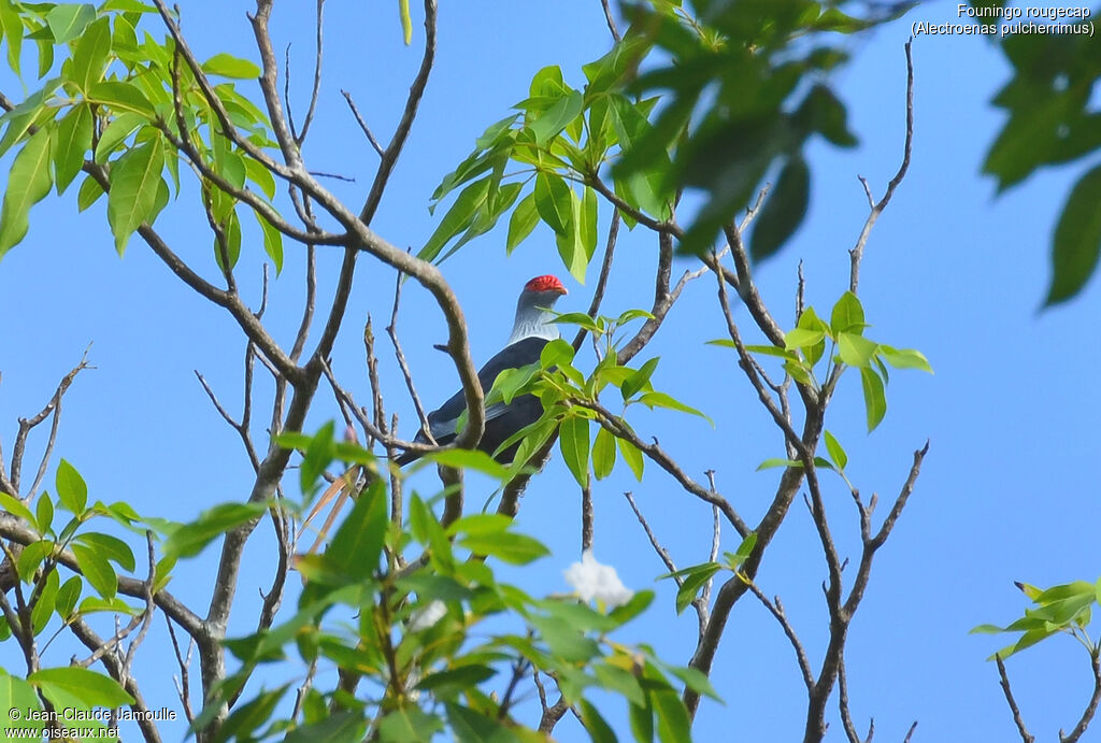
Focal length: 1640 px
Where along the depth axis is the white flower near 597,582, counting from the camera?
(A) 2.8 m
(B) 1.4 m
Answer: B
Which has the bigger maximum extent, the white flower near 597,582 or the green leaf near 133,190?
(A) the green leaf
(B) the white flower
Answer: A
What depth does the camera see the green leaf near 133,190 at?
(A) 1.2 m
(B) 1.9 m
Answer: B
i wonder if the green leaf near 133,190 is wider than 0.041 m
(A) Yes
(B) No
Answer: A
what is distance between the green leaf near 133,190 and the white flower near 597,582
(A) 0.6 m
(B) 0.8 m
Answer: B
